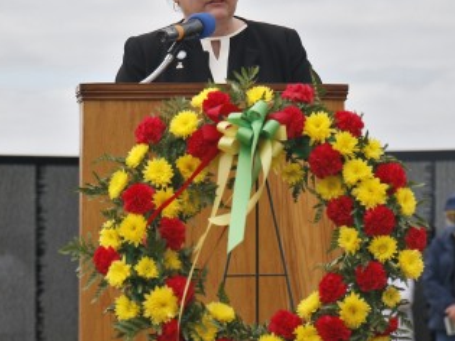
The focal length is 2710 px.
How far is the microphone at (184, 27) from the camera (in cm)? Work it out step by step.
Opposite edges: (161, 30), (215, 19)
Actual size across the line of sight ≈ 15.1 cm
Size in pixels = √((215 - 161)² + (30 - 19)²) = 55 px
Depth = focal length × actual size / size in pixels = 2710 × 15.1 / 55 = 744.0 cm
